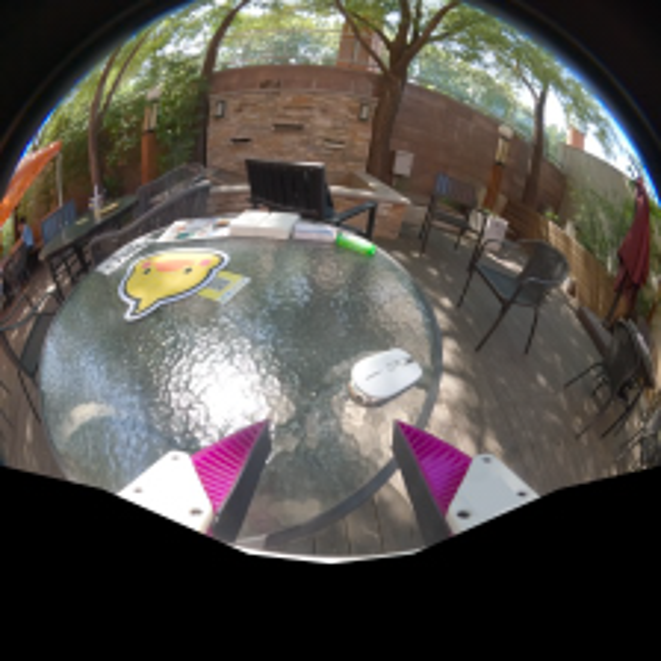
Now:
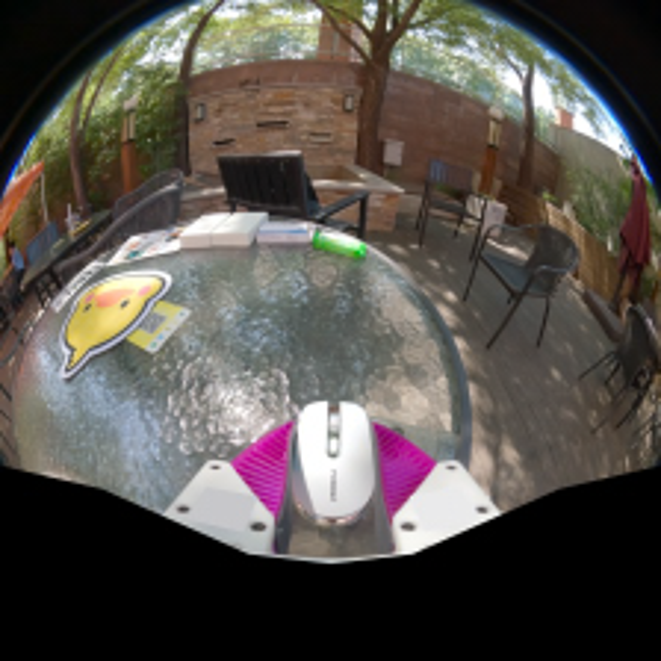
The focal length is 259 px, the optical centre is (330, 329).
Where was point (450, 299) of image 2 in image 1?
[445, 304]
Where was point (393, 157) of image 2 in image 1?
[403, 168]
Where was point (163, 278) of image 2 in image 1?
[220, 255]
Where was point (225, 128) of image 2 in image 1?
[243, 127]
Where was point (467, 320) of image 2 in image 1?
[460, 324]
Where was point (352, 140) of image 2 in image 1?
[364, 148]
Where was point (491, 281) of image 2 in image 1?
[486, 292]
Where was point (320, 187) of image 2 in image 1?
[332, 193]
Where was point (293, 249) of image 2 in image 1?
[320, 246]
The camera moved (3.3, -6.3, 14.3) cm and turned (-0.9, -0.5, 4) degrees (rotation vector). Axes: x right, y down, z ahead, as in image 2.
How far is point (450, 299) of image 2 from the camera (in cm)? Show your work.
In image 1: (445, 304)
Lens distortion: too large to triangulate
Depth by eye ≈ 165.1 cm
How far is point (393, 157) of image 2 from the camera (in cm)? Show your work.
In image 1: (403, 168)
Lens distortion: too large to triangulate
Depth by eye ≈ 352.6 cm
